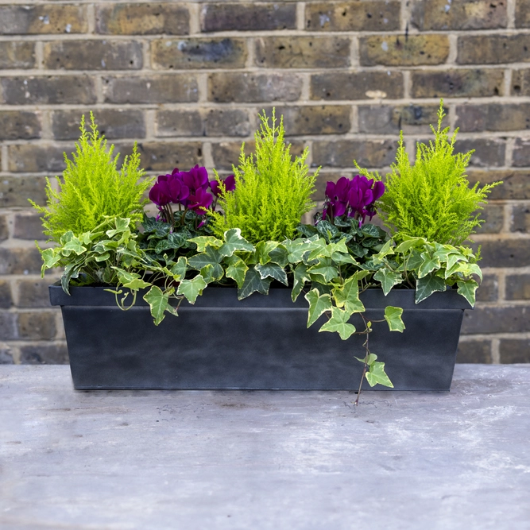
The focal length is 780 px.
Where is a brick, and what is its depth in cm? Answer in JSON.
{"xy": [93, 55], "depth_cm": 156.6}
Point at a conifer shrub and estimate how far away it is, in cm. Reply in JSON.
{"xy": [432, 192], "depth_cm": 119.6}
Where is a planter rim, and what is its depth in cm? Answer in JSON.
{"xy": [265, 302], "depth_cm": 115.2}
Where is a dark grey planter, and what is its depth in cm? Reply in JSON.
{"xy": [253, 342], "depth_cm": 116.5}
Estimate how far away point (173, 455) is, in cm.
98.2
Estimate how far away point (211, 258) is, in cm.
115.4
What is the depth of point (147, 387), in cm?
118.5
